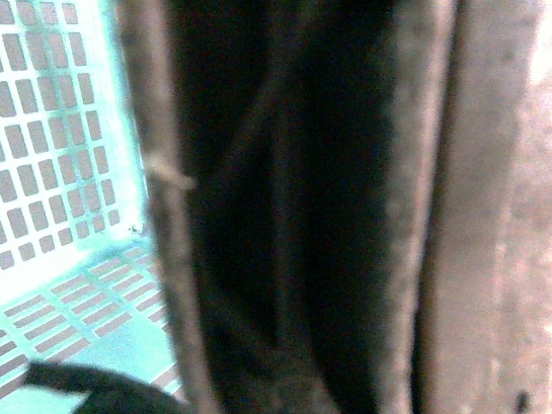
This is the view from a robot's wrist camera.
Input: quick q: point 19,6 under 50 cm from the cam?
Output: yes
